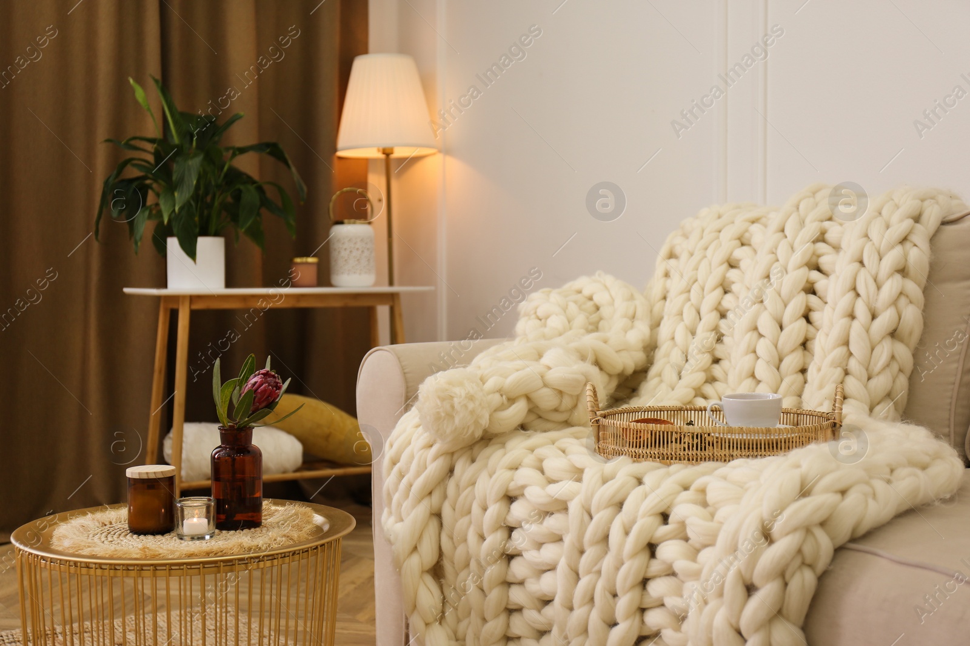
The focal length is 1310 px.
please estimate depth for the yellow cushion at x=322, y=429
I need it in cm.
Roughly 353.5 cm from the viewpoint.
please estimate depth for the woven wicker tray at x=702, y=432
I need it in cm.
Roughly 215.2 cm from the viewpoint.
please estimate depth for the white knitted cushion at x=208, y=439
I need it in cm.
Roughly 332.9 cm from the viewpoint.
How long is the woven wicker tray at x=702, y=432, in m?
Roughly 0.398 m.
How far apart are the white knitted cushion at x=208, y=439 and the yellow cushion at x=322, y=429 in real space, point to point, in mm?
My estimate is 334 mm.
